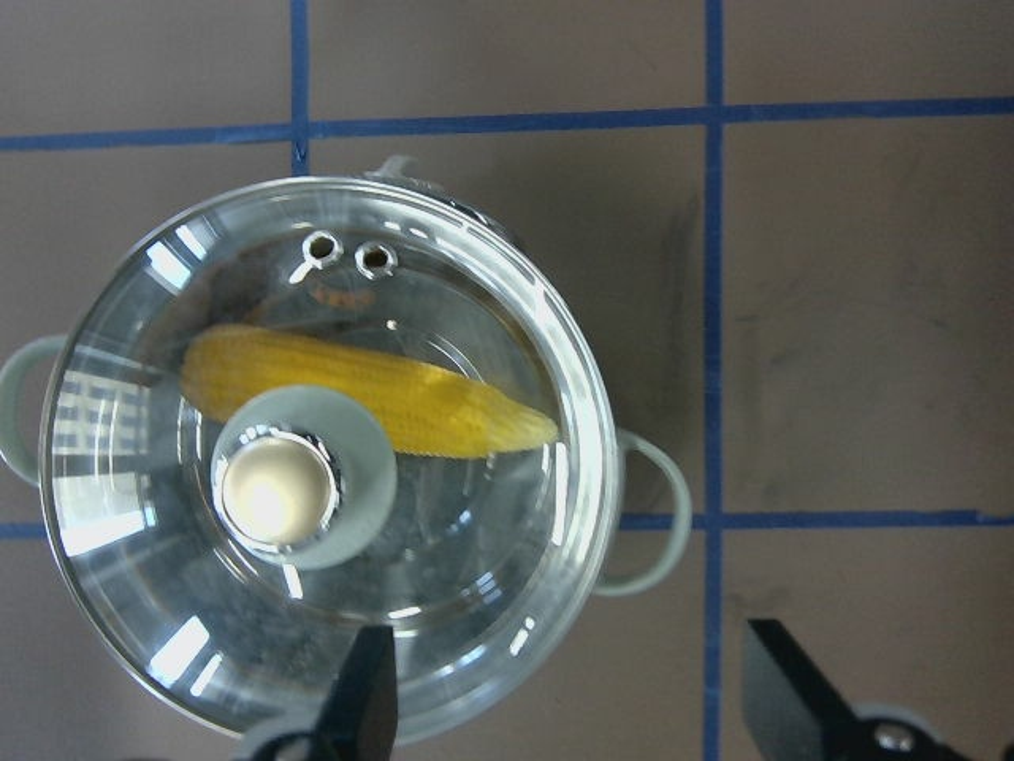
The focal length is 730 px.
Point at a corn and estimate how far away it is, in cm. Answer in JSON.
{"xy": [438, 413], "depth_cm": 34.0}
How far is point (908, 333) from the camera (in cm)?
42.0
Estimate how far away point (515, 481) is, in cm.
39.4
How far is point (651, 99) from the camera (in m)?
0.421
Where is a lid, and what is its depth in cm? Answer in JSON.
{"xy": [328, 424], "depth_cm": 25.4}
